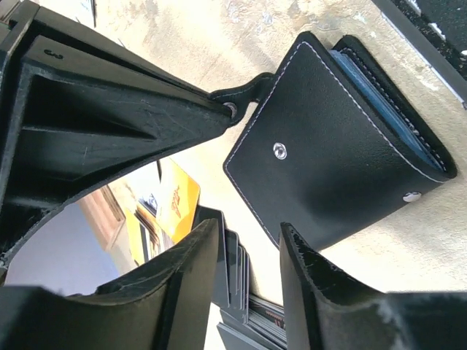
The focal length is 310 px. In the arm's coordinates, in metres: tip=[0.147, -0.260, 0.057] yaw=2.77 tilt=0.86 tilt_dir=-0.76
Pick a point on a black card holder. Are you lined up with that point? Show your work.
Black card holder: at (325, 171)
Where the gripper would land, going straight down: (289, 204)
Offset right in the image ≈ 0.019 m
Offset up in the image ≈ 0.027 m
Image right, in the arm's axes = (cos(yaw), sin(yaw)) = (cos(2.77), sin(2.77)) = (-0.932, 0.363)
Image up, in the arm's axes = (-sin(yaw), cos(yaw)) = (-0.363, -0.932)
Move = offset right × image right + offset up × image up = 0.019 × (-0.932, 0.363) + 0.027 × (-0.363, -0.932) = (-0.028, -0.018) m
Goal = tip + move = (0.147, -0.260) + (-0.028, -0.018) = (0.119, -0.278) m
Length of the move = √((-0.028)² + (-0.018)²) = 0.033 m
Lined up (within 0.02 m)? 0.033 ≥ 0.02, so no
